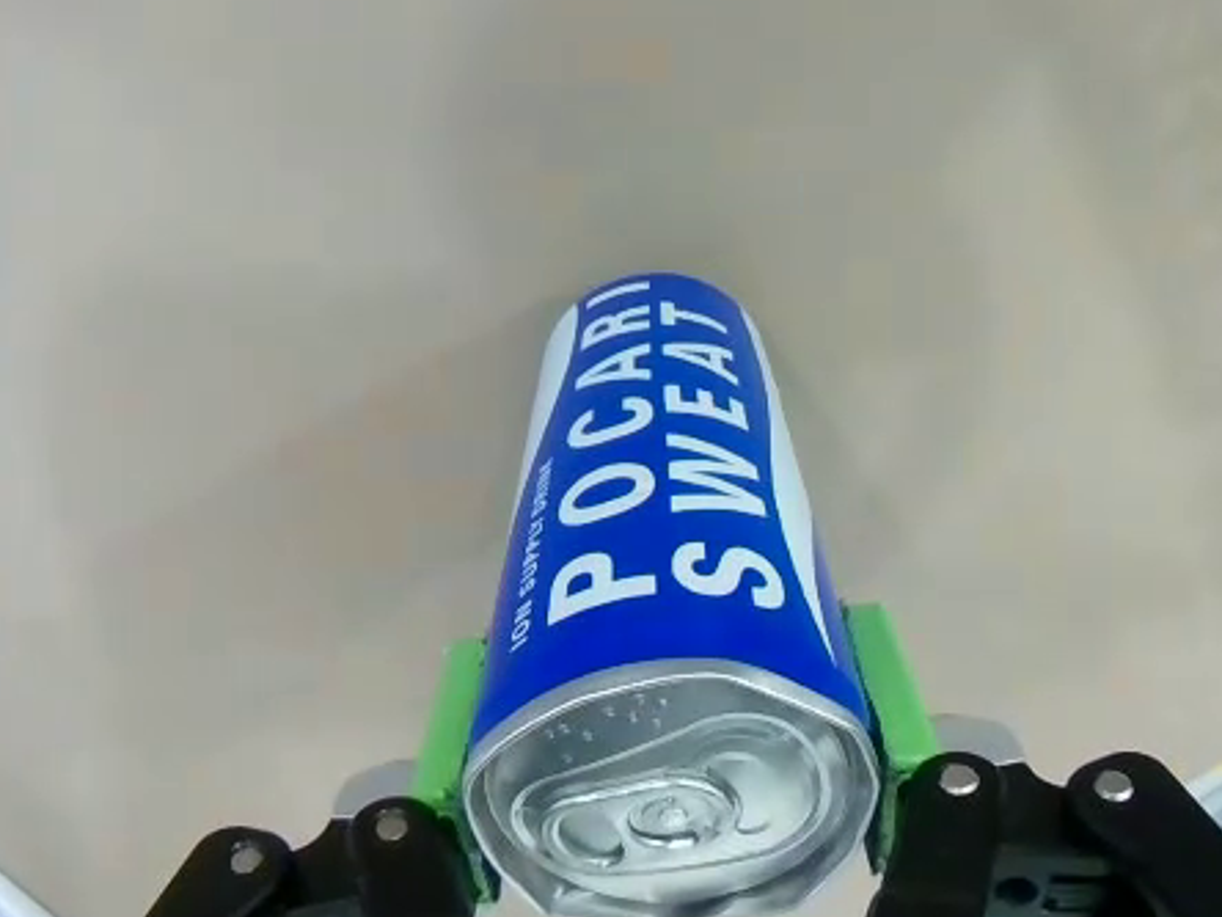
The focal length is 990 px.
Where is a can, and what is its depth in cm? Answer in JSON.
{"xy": [672, 761], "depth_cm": 10.9}
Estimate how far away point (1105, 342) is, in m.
0.245
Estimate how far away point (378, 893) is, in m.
0.093
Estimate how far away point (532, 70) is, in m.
0.210
